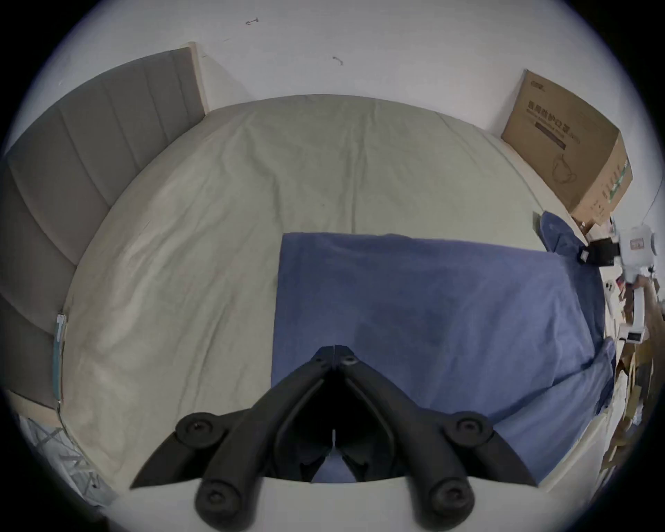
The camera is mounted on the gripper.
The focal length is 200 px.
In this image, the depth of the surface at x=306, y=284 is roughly 0.169 metres.
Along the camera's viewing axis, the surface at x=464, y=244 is 0.202 metres out.
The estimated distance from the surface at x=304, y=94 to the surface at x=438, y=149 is 0.627 metres.
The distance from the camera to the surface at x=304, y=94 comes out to 0.603 metres.
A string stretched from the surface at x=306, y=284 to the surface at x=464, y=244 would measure 0.188 metres.
